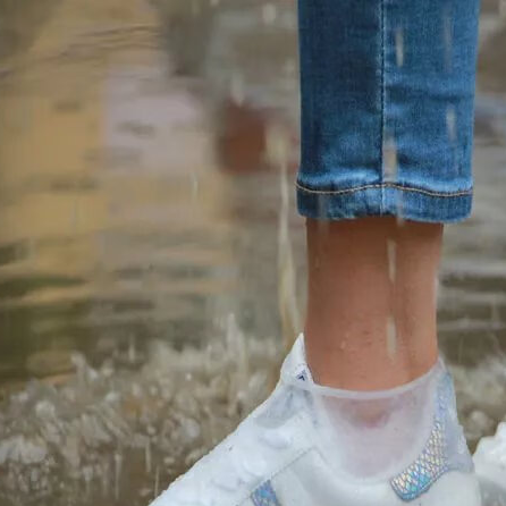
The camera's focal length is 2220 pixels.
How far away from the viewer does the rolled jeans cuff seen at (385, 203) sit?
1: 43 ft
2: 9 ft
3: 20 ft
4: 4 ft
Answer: 4
